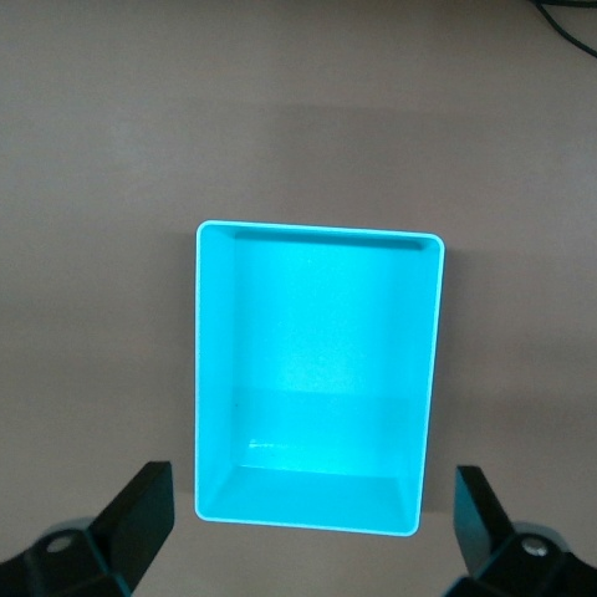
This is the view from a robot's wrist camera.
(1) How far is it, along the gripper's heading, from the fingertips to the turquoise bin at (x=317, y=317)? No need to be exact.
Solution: About 410 millimeters, forward only.
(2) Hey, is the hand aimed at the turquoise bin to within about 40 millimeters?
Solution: Yes
